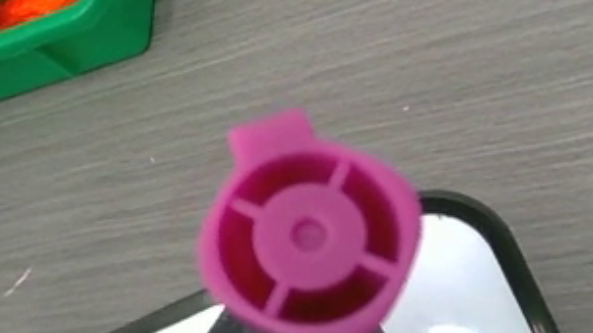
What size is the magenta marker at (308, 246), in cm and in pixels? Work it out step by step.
Physical size: about 1.6 cm
Opposite edges: (221, 191), (395, 301)
Size in the image = sqrt((395 - 221)^2 + (301 - 191)^2) = 206 px
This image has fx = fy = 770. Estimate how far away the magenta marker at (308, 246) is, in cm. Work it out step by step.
Distance from the camera = focal length * physical size / size in the image = 770 * 1.6 / 206 = 6.0 cm
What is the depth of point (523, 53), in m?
0.346
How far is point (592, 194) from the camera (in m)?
0.311
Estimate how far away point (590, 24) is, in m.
0.335
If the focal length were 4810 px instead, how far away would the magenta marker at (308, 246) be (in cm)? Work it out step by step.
Distance from the camera = focal length * physical size / size in the image = 4810 * 1.6 / 206 = 37.4 cm
